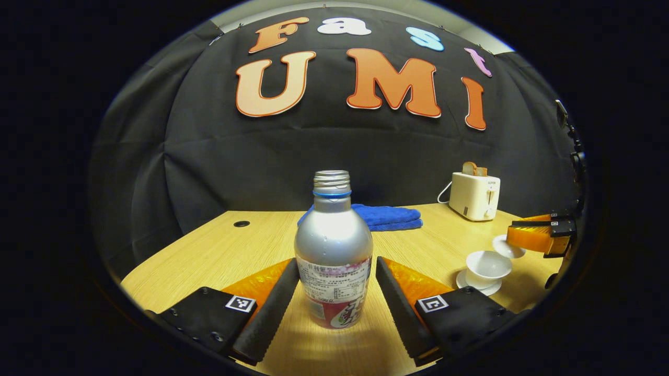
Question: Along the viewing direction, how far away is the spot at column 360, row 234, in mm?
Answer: It's roughly 128 mm from the lens.

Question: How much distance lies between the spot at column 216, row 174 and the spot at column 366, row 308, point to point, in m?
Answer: 0.714 m

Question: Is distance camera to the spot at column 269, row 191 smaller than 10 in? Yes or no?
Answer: No.

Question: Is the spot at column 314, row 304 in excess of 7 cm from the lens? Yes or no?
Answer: Yes.

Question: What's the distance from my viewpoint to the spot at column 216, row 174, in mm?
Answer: Somewhere near 570 mm.

